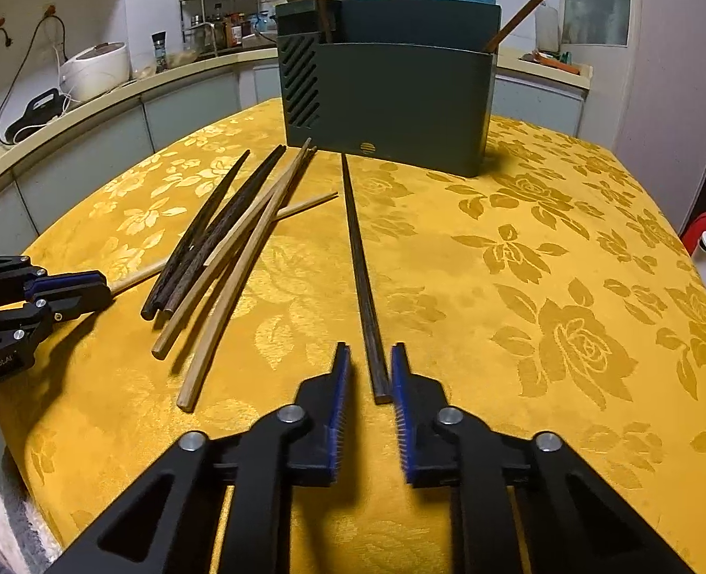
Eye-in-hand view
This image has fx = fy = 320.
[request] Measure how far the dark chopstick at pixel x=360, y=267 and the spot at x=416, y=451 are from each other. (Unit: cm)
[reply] 11.6
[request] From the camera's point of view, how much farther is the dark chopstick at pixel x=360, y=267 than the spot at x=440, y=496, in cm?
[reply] 8.3
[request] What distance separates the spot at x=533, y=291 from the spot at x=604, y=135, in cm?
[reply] 74.0
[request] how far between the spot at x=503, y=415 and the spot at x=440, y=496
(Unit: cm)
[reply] 4.1
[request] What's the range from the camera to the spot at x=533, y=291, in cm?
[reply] 15.7
